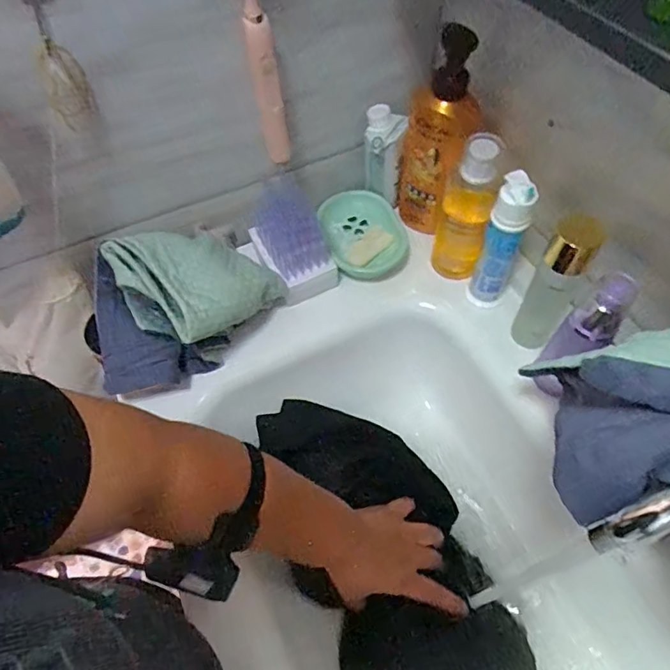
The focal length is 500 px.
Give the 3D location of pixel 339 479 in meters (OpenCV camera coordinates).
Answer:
(0.005, 0.162, 0.562)

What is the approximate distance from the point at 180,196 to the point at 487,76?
1.200ft

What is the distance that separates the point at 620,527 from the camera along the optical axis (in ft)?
0.935

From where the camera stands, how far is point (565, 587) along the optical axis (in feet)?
1.802

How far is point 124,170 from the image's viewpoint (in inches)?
21.38

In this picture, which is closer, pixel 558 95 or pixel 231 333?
pixel 558 95

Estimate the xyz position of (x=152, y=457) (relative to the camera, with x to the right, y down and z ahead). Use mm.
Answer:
(-117, 79, 323)

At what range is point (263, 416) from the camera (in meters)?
0.595

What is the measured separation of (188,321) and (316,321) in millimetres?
174

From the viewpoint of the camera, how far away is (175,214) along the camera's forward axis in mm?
617

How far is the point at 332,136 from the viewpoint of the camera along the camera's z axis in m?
0.640

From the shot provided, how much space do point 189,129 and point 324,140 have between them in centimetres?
17.1

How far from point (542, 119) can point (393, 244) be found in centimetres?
21.2

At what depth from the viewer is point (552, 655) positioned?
1.724 feet

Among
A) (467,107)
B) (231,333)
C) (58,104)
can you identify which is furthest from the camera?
(231,333)

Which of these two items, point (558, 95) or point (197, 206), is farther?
point (197, 206)

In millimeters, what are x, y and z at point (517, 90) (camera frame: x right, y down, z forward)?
(175, -234, 480)

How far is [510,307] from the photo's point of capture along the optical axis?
0.590 metres

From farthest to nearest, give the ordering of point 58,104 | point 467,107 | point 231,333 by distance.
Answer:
point 231,333, point 467,107, point 58,104

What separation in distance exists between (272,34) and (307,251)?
220 millimetres

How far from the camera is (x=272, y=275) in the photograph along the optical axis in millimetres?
559

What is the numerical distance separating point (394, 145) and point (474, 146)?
121 millimetres

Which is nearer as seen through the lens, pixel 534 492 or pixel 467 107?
pixel 467 107
